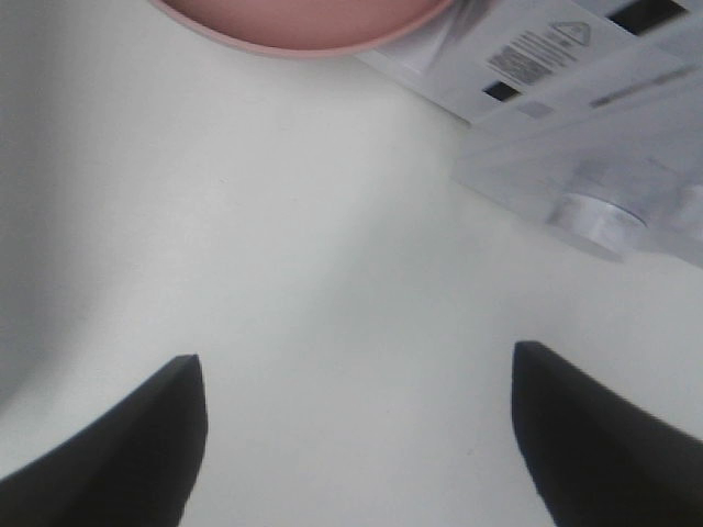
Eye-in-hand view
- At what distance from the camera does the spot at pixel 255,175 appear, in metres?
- I'd estimate 0.328 metres.
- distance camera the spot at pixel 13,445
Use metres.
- Around 0.323 metres.
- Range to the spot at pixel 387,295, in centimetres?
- 34.1 centimetres, roughly.
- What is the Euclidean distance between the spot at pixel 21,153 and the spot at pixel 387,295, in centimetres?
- Roughly 22.7 centimetres in a straight line.
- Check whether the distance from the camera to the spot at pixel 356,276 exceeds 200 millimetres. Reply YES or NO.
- YES
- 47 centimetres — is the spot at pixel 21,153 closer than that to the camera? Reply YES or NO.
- YES
